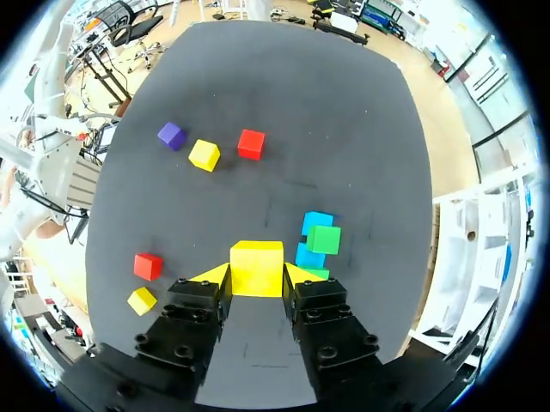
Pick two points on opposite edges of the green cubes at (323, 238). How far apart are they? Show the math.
True size ~ 3.0 cm
Opposite edges: (321, 254), (325, 225)
Size in pixels = sqrt((325 - 321)**2 + (254 - 225)**2) = 29 px
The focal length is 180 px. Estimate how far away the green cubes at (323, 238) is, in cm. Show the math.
Distance from the camera = focal length * true size / size in pixels = 180 * 3.0 / 29 = 18.6 cm
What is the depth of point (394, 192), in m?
0.255
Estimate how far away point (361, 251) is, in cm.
23.7
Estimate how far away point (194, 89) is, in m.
0.277
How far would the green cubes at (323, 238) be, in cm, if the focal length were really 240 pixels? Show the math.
Distance from the camera = focal length * true size / size in pixels = 240 * 3.0 / 29 = 24.8 cm
